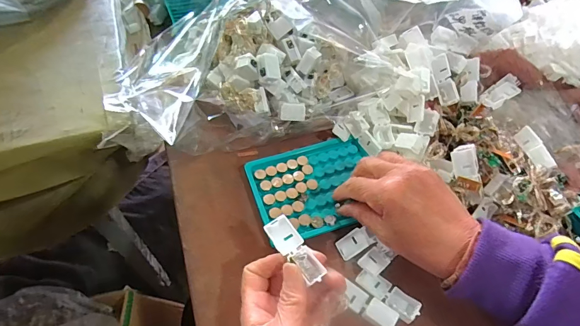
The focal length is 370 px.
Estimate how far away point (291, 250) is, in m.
0.28
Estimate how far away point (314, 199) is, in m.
0.37
